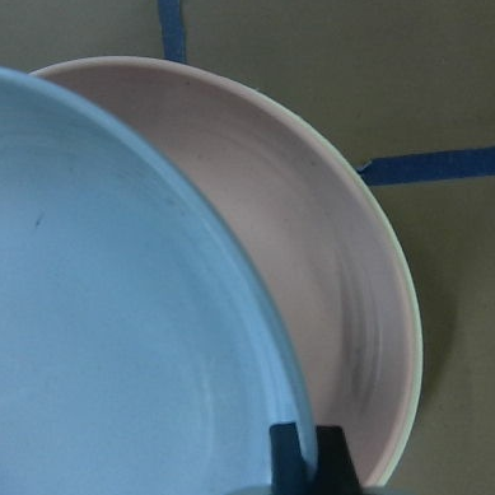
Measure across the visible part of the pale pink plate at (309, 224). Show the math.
Real size ≈ 14.7 cm
Edges: (143, 58), (418, 399)
Size in the image = √((418 − 143)² + (399 − 58)²) = 438 px
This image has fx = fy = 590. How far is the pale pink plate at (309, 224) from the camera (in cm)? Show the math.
Distance from the camera = focal length × real size / size in the image = 590 × 14.7 / 438 = 19.8 cm
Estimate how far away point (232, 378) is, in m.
0.17
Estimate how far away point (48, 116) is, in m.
0.16
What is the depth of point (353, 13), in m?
0.21
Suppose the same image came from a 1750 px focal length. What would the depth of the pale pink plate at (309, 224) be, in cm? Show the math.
Distance from the camera = focal length × real size / size in the image = 1750 × 14.7 / 438 = 58.7 cm
